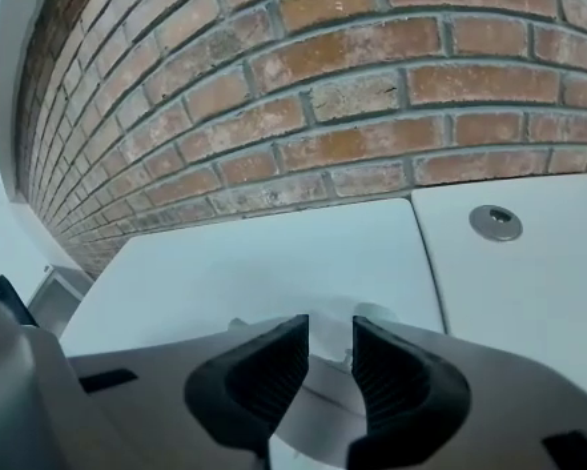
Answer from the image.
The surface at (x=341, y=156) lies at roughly 0.264 meters from the camera.
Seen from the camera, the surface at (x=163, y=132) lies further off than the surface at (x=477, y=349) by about 0.254 meters.
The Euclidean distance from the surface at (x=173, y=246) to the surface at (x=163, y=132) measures 0.242 meters.
